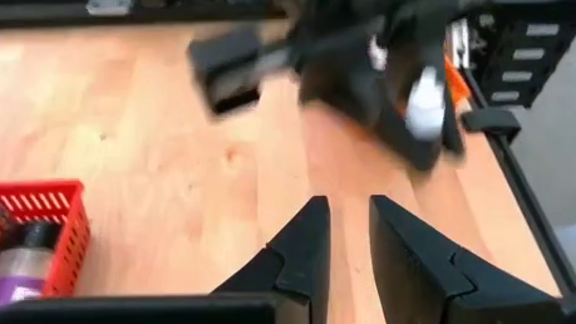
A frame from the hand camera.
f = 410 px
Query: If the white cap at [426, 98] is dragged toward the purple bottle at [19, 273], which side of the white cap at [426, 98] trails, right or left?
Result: right
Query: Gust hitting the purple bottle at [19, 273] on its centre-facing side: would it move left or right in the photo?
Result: left
